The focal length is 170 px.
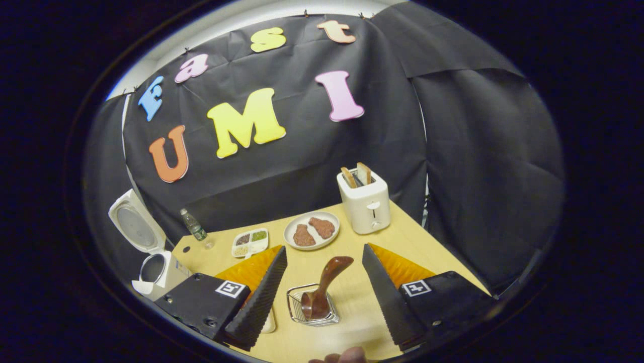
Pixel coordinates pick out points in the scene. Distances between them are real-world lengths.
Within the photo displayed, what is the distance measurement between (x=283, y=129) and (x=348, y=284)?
0.714m

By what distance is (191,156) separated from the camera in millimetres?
618

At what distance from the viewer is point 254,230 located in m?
0.611

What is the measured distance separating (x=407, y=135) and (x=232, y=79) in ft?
3.303

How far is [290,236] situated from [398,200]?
25.62 inches

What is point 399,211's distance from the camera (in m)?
0.517

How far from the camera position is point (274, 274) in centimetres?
10.2

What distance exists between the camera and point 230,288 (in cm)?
6.0

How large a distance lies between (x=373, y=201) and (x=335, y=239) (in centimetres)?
18.4

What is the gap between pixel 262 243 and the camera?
521mm

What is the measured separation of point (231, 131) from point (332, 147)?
0.503 m

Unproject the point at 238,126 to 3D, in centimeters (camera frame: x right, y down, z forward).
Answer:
(-40.8, -31.6, 65.3)

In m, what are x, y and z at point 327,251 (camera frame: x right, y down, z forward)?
(0.011, 0.222, 0.443)

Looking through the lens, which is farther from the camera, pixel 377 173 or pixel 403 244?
pixel 377 173

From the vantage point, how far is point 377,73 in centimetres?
65.5

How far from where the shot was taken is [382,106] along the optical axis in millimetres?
709

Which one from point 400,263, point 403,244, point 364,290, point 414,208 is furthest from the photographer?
point 414,208

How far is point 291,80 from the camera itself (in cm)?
63.2

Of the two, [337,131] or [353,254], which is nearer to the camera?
[353,254]

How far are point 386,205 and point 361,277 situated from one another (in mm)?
228

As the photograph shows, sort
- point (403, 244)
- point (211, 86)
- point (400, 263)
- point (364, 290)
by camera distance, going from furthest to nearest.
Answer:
1. point (211, 86)
2. point (403, 244)
3. point (364, 290)
4. point (400, 263)

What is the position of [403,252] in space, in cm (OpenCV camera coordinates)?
(21.1, 20.1, 35.4)

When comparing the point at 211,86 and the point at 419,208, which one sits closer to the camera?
the point at 211,86
